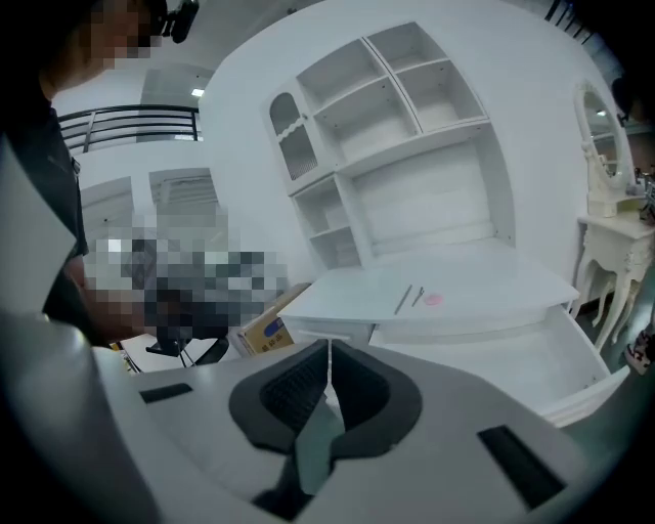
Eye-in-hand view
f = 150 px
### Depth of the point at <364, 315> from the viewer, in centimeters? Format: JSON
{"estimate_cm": 43.6}

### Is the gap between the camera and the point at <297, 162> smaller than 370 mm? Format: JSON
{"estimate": false}

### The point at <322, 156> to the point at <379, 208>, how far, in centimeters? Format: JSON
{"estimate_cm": 42.9}

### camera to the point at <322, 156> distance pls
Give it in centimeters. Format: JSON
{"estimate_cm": 63.6}

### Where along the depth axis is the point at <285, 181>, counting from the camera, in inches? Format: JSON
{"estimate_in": 30.7}

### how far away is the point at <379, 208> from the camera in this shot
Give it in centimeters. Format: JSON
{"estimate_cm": 85.5}

